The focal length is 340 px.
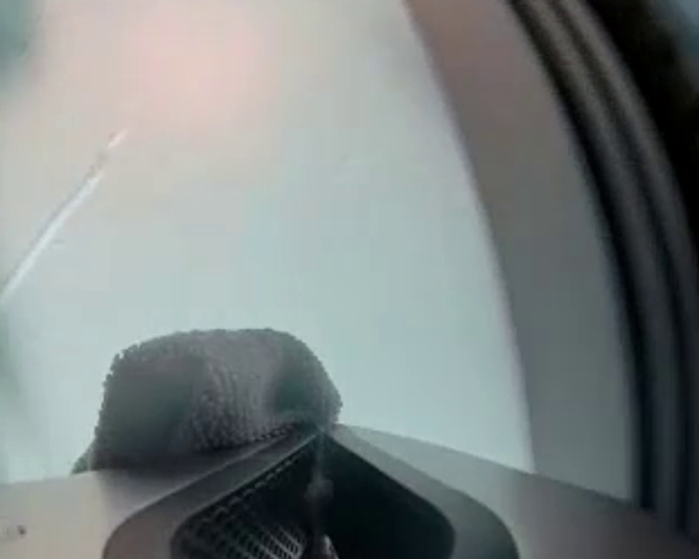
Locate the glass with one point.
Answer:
[219,125]

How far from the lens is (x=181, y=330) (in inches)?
4.17

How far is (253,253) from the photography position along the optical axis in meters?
0.11

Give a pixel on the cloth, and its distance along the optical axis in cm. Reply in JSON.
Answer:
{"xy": [210, 391], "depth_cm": 9.4}

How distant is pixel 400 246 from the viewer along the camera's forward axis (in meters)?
0.11

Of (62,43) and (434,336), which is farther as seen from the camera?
(62,43)

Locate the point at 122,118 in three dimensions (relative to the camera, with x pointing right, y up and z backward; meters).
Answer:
(-0.099, 0.070, -0.121)

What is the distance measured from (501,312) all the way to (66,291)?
0.16 meters

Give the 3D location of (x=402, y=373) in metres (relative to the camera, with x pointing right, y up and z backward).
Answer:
(0.016, -0.029, -0.103)

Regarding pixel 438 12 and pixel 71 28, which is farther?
pixel 71 28

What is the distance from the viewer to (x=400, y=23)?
12.2cm

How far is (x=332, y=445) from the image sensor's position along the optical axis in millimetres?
96

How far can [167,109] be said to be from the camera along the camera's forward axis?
0.12 m

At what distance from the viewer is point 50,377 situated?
10.4cm

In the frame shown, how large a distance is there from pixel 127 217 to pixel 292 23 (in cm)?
10.8

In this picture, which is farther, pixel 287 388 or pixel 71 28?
pixel 71 28

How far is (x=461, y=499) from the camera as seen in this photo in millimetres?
64

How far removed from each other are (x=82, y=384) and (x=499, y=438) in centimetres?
14.8

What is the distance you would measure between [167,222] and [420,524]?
0.12m
